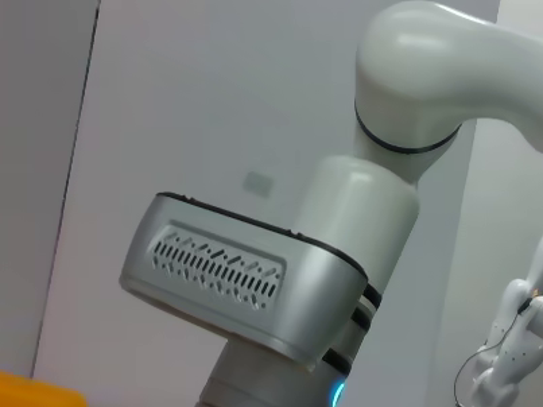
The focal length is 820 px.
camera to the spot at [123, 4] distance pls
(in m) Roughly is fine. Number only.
0.85
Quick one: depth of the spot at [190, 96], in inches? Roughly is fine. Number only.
33
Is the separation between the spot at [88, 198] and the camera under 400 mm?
no
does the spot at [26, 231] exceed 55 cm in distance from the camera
yes
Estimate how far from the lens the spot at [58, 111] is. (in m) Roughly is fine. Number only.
0.82
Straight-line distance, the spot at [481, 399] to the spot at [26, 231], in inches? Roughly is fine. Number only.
57
